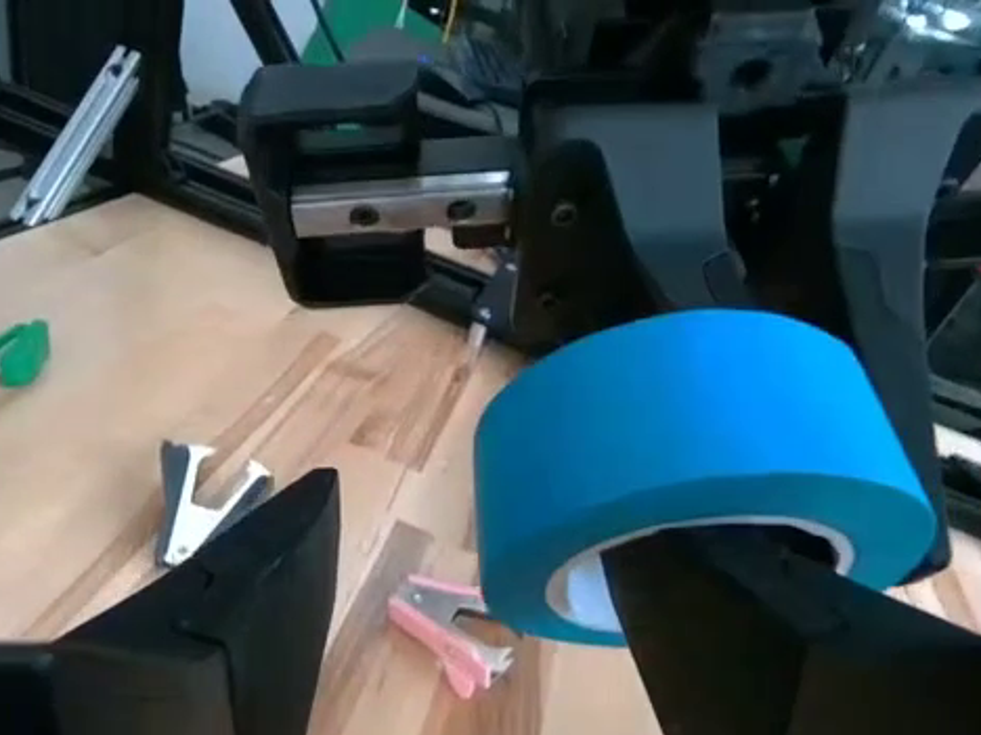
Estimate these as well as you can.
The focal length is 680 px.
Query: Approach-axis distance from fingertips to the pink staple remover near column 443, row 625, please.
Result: 4.9 in.
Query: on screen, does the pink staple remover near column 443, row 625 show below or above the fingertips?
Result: Below.
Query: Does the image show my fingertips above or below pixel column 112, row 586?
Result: Above.
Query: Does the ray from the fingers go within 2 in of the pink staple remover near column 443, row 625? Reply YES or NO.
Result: NO.
